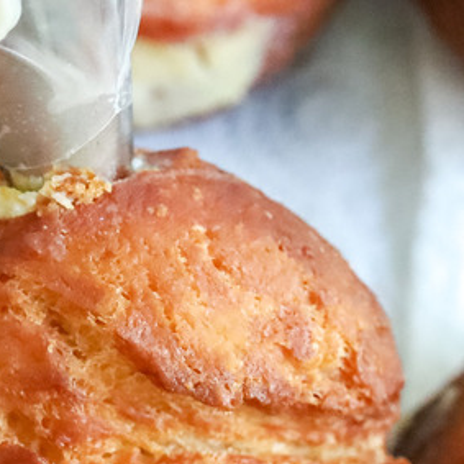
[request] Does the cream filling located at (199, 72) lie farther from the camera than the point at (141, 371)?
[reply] yes
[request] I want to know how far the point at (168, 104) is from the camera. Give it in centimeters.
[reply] 27 cm
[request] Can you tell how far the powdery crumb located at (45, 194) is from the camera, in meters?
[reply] 0.20 m
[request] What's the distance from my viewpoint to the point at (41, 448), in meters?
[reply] 0.20 m
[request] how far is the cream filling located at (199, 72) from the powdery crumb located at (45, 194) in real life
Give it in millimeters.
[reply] 75 mm
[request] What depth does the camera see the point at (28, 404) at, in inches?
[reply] 8 in
